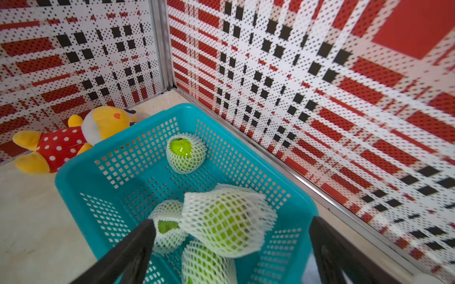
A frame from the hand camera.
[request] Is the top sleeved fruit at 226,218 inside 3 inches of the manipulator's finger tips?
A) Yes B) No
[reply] B
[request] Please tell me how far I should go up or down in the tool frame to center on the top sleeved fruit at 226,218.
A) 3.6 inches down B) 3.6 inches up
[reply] A
